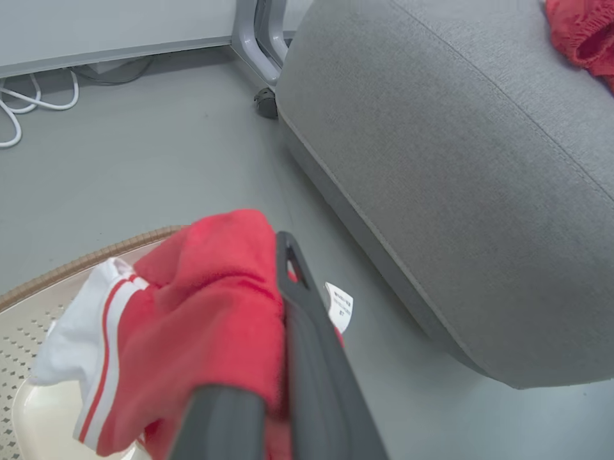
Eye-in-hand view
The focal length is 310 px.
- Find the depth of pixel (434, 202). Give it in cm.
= 34.7
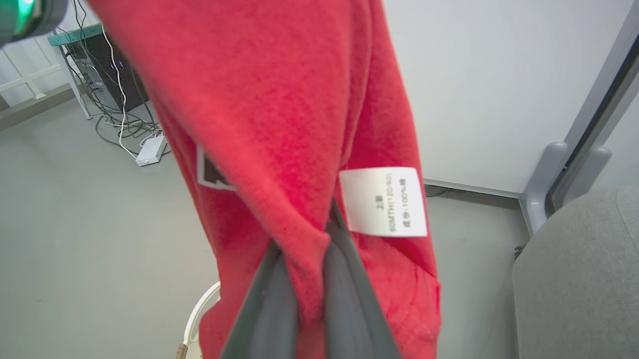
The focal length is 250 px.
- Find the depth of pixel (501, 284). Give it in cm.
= 55.3
